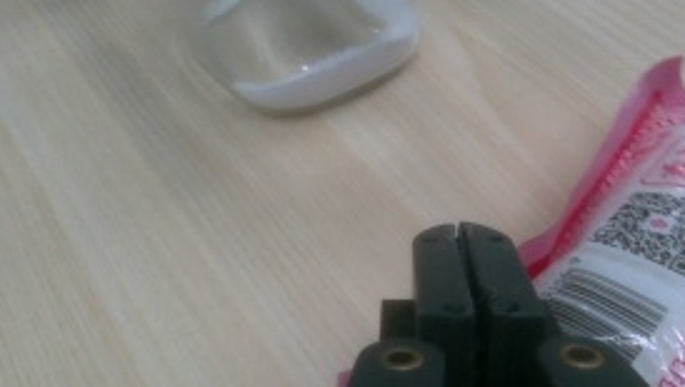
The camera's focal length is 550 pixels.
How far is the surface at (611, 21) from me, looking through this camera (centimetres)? 21.9
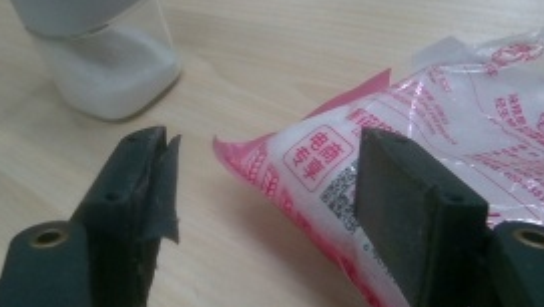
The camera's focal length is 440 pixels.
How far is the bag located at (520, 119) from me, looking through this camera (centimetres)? 18.6
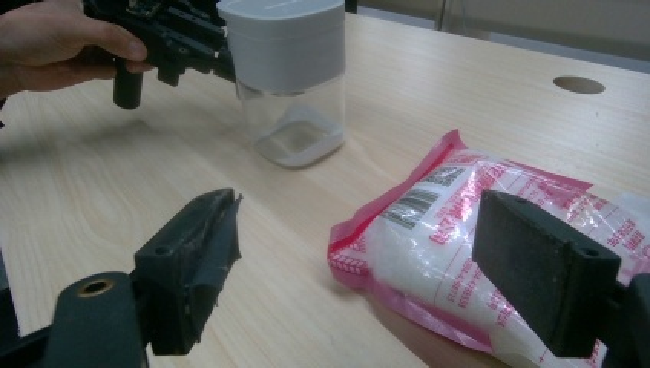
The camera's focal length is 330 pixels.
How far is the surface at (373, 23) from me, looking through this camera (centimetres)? 57.8
